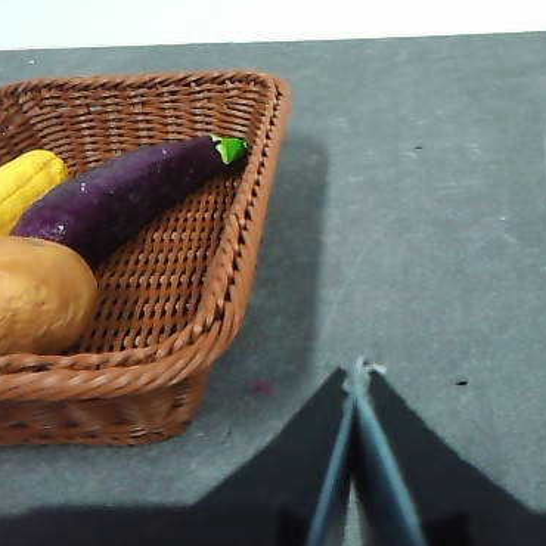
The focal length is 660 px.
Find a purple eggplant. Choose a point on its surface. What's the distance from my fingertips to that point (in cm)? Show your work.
Where the fingertips would meet: at (362, 381), depth ≈ 13.4 cm
Purple eggplant: at (96, 210), depth ≈ 33.3 cm
Forward = object depth − fingertip depth = 33.3 − 13.4 = 19.9 cm
Right of the fingertips ≈ -13.3 cm
Down from the fingertips ≈ -4.7 cm
Distance = √(forward² + right² + down²) = √(19.9² + (-13.3)² + (-4.7)²) = 24.4 cm
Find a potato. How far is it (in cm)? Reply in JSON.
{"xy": [2, 292], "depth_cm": 25.3}
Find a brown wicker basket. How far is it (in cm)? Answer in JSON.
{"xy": [176, 285], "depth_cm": 33.8}
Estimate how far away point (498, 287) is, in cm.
35.1
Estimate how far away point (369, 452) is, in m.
0.103
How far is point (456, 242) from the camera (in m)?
0.388
